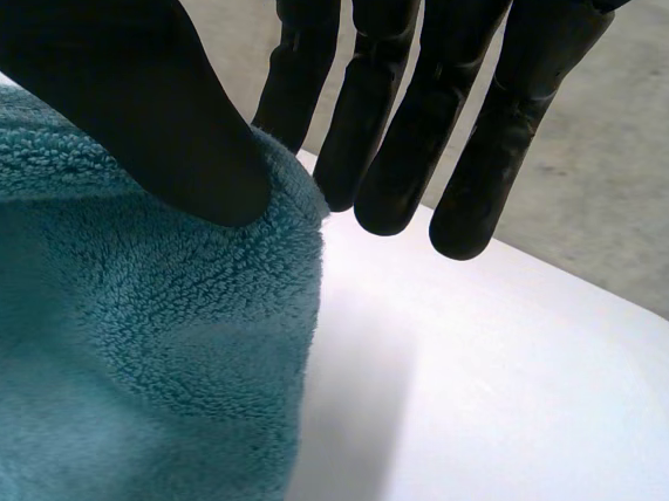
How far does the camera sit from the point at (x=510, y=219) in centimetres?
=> 61.6 cm
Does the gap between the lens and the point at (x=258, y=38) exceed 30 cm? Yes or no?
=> Yes
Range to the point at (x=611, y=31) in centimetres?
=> 51.9 cm
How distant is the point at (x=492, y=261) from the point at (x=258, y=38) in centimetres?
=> 42.9 cm
